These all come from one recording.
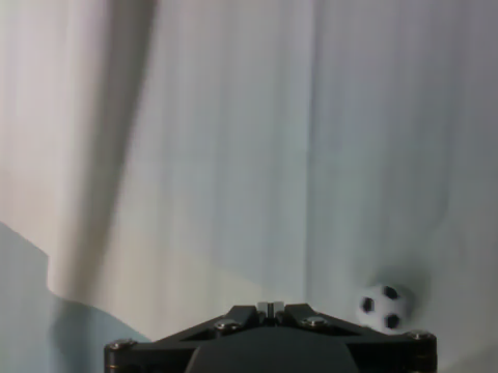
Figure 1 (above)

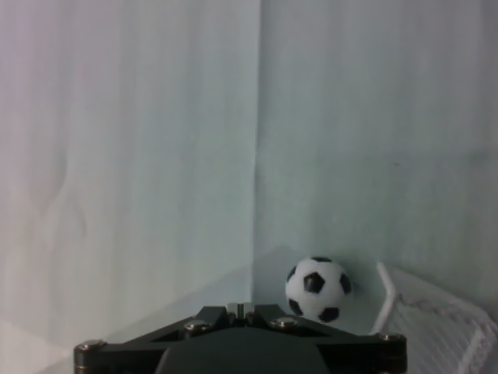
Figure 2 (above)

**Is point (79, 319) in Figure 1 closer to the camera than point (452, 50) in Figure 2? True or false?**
false

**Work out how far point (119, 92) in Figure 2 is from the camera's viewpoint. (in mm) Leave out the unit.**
275

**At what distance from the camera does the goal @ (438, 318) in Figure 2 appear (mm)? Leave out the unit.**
248

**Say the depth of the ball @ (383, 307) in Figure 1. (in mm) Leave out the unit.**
296

